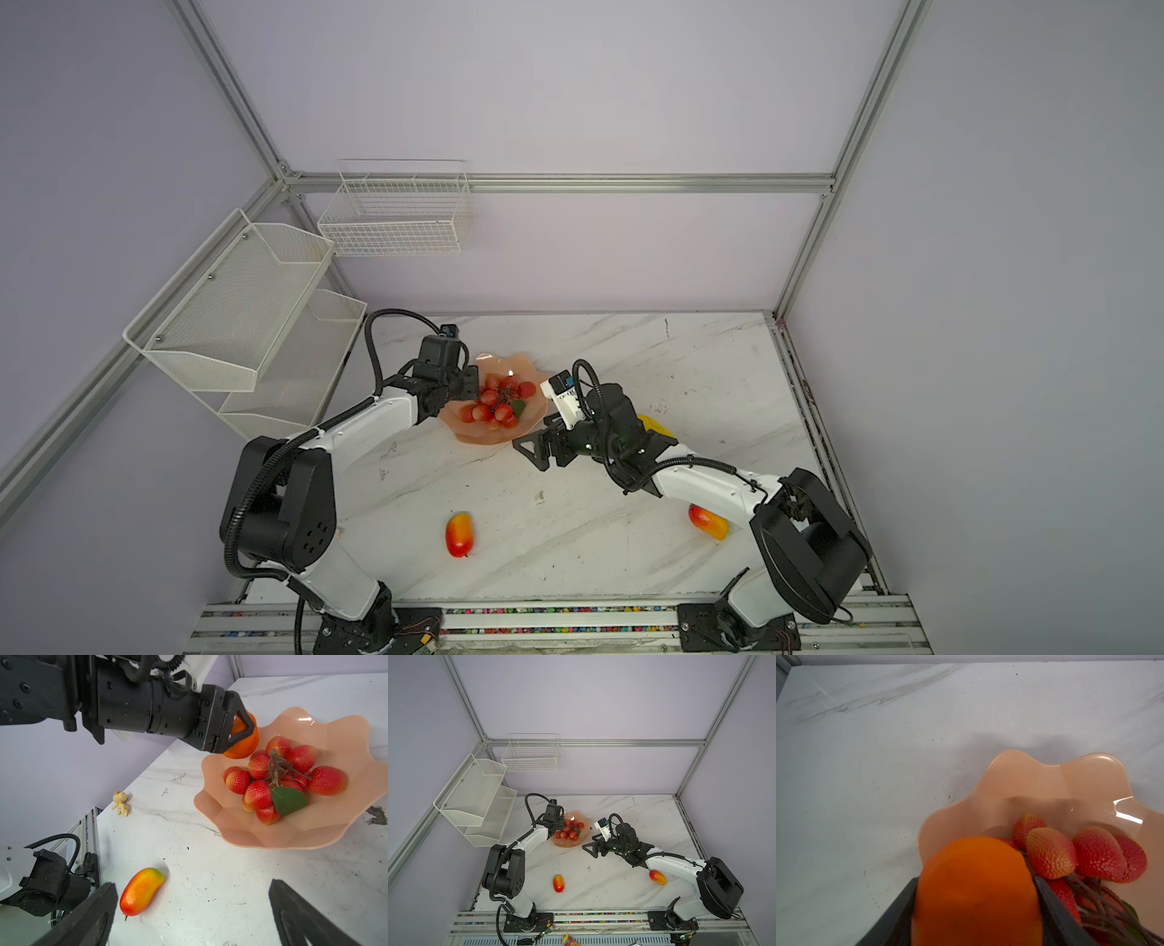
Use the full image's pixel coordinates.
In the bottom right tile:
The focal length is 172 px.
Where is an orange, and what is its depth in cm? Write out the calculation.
Pixel: (975, 891)
Edge pixels: (917, 891), (1036, 891)
Size in pixels = 1036 - 917 = 119 px
Real size ≈ 5.5 cm
Distance from the camera = focal length * real size / size in pixels = 172 * 5.5 / 119 = 7.9 cm
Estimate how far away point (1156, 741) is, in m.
0.237
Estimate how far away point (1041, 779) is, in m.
0.180
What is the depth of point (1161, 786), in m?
0.218
